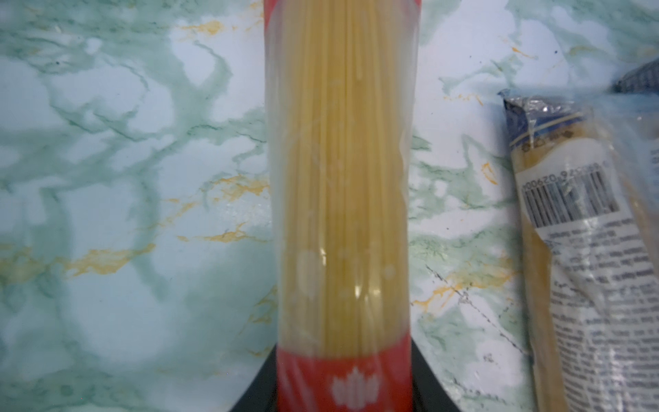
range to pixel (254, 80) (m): 0.12
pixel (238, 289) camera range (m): 0.11
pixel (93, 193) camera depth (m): 0.11
